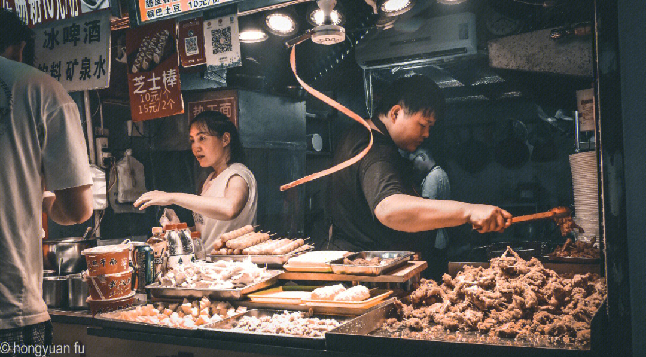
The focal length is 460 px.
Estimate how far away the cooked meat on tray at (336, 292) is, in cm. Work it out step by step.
Opposite edges: (311, 292), (370, 295)
Real size ≈ 35.3 cm
Size in pixels = √((370 − 311)² + (295 − 292)²) = 59 px
Depth = focal length × real size ÷ size in pixels = 460 × 35.3 ÷ 59 = 275.2 cm
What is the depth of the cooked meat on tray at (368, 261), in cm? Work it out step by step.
Opposite edges: (343, 261), (392, 261)
Real size ≈ 32.9 cm
Size in pixels = 392 − 343 = 49 px
Depth = focal length × real size ÷ size in pixels = 460 × 32.9 ÷ 49 = 308.9 cm
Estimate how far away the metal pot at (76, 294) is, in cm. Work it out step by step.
Opposite edges: (78, 273), (79, 310)
Real size ≈ 26.8 cm
Size in pixels = √((79 − 78)² + (310 − 273)²) = 37 px
Depth = focal length × real size ÷ size in pixels = 460 × 26.8 ÷ 37 = 333.2 cm
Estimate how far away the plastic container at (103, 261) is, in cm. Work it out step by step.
Opposite edges: (81, 253), (130, 246)
Real size ≈ 32.2 cm
Size in pixels = √((130 − 81)² + (253 − 246)²) = 49 px
Depth = focal length × real size ÷ size in pixels = 460 × 32.2 ÷ 49 = 302.3 cm
